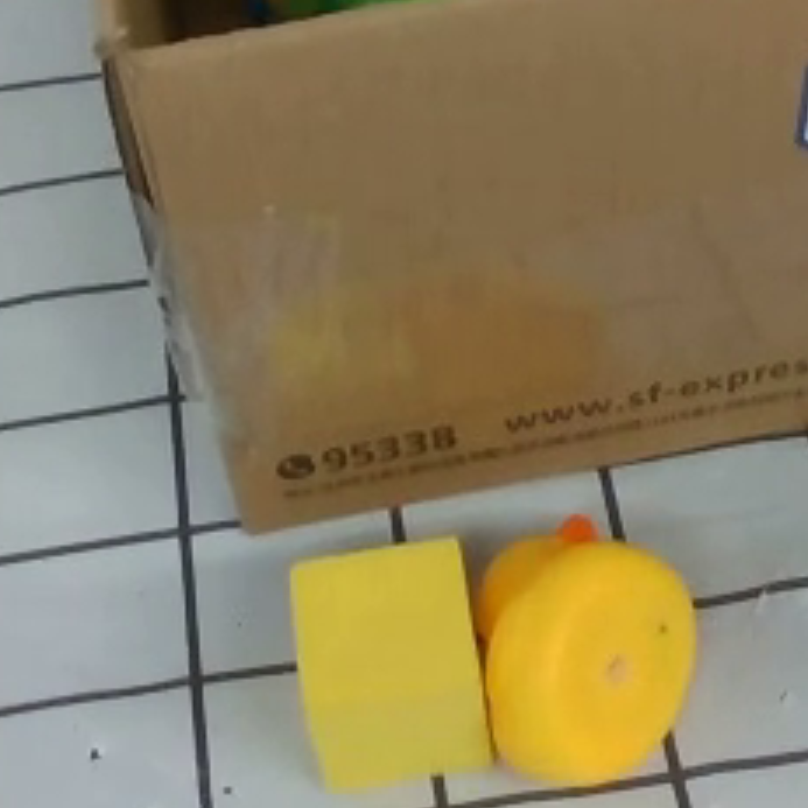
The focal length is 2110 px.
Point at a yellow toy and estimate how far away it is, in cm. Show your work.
Pixel: (383, 617)
Edge pixels: (371, 550), (405, 778)
Size in pixels = sqrt((405 - 371)^2 + (778 - 550)^2) = 231 px
Physical size ≈ 4.7 cm
Depth = focal length * physical size / size in pixels = 2110 * 4.7 / 231 = 42.9 cm
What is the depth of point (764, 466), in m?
0.479
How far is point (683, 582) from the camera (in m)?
0.462
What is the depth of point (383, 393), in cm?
44.1
